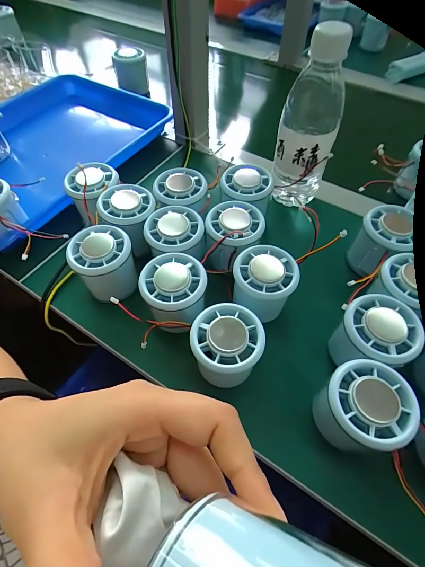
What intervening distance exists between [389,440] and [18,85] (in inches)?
28.74

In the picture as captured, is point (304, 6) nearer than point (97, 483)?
No

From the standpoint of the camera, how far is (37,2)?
835 millimetres

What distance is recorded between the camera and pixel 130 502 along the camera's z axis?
11.6 centimetres

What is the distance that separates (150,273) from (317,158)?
0.214 metres

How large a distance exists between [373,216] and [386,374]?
0.522ft

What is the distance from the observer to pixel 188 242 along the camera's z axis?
0.920 feet

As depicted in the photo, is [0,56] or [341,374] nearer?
[341,374]

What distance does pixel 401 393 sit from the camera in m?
0.209

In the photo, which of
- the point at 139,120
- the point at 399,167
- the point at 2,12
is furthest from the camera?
the point at 2,12

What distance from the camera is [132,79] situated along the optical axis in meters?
0.543

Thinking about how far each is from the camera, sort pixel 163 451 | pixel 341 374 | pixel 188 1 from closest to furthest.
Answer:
pixel 163 451, pixel 341 374, pixel 188 1

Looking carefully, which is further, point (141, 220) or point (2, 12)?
point (2, 12)

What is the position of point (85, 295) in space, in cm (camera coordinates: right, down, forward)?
(-13.0, 1.2, 31.3)

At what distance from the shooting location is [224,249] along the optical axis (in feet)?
0.956

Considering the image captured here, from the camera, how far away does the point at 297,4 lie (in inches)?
20.71

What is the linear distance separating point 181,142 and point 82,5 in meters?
0.619

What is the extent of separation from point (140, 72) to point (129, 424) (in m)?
0.581

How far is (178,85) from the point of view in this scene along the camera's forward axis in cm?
36.1

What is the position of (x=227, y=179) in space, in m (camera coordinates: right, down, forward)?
(0.016, -0.113, 0.333)

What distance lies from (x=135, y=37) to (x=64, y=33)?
307mm

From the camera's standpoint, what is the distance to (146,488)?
0.396ft

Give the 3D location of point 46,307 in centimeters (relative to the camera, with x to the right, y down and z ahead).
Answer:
(-16.9, 2.4, 31.1)
